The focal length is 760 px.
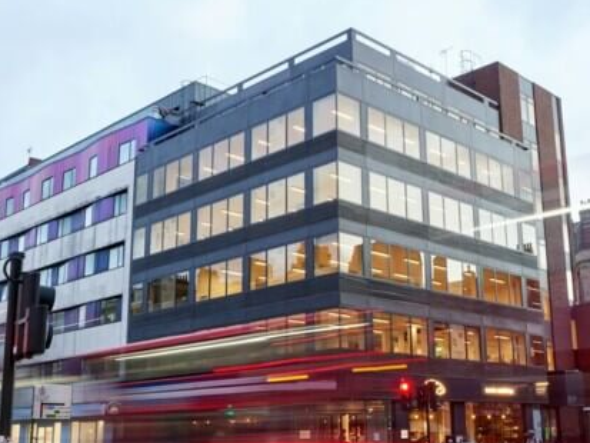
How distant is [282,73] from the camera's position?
149ft

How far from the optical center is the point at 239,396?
18365 mm

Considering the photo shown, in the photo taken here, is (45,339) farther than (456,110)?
No

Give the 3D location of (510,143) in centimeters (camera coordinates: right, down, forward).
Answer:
(1448, -524, 4997)

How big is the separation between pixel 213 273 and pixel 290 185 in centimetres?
758

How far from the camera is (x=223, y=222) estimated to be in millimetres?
44792

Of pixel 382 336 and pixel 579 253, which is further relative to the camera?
pixel 579 253

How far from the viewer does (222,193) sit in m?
45.2

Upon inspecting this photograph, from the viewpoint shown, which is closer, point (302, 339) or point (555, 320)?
point (302, 339)

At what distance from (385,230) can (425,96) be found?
33.0ft

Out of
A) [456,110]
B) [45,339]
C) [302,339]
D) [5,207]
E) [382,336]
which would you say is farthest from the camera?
[5,207]

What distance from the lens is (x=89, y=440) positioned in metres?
24.0

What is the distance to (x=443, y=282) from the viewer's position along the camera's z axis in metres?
42.9

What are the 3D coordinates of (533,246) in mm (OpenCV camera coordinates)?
(16196, 1684, 50225)

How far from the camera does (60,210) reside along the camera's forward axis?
59.0m

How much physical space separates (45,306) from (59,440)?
44562 mm

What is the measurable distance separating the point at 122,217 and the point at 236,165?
11.9 meters

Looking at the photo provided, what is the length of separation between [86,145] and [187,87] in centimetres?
1005

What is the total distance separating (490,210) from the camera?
156 ft

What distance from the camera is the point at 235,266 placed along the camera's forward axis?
43.3 metres

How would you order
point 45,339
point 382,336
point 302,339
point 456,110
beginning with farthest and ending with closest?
point 456,110 → point 382,336 → point 302,339 → point 45,339

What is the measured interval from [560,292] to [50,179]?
40.0 m

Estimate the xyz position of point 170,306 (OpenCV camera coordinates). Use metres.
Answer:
(-7.56, 5.21, 46.87)
